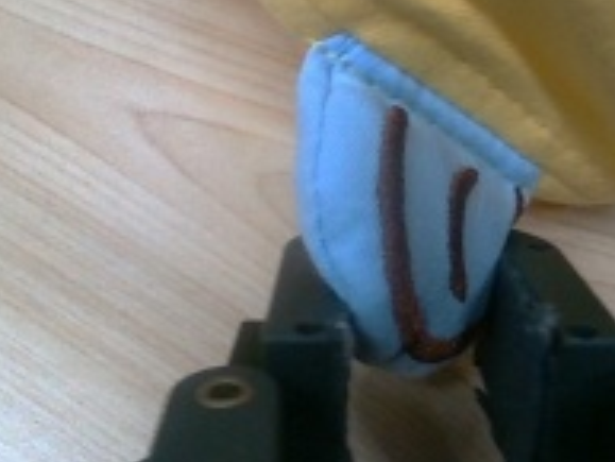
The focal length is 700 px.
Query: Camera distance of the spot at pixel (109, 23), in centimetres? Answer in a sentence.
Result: Seen from the camera, the spot at pixel (109, 23) lies at a depth of 16.2 cm.
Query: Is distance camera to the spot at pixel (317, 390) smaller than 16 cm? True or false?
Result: true
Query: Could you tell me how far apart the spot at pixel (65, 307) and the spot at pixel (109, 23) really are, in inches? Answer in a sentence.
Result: The spot at pixel (109, 23) lies at a distance from the spot at pixel (65, 307) of about 2.8 in.
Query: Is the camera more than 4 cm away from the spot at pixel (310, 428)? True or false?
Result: true
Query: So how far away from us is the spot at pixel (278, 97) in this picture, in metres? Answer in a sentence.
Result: In this image, the depth of the spot at pixel (278, 97) is roughly 0.147 m.
